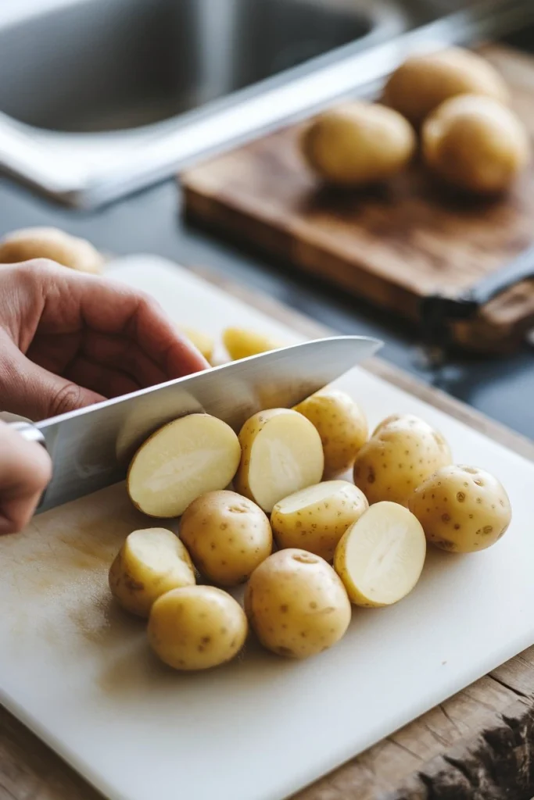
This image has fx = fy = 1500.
lens-to-chef's knife distance = 77.1 centimeters
larger object (the cut potato half at [182, 465] vs the potato at [441, 82]) = the potato
the cut potato half at [182, 465] span across = 3.9 centimeters
depth reading for the potato at [441, 82] = 109.4 centimeters
